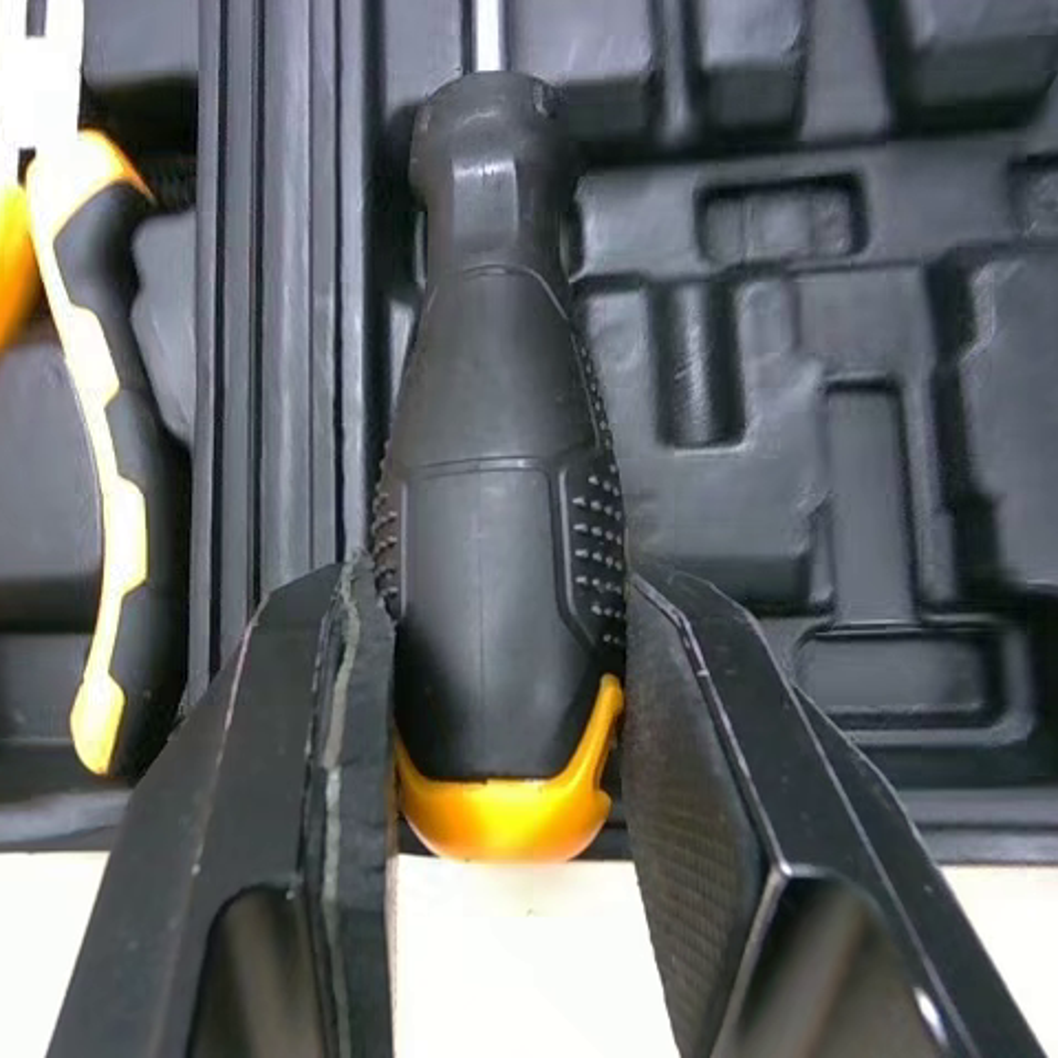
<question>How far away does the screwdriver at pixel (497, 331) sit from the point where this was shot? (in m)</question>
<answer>0.095</answer>
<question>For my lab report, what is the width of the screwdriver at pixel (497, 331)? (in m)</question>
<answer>0.025</answer>
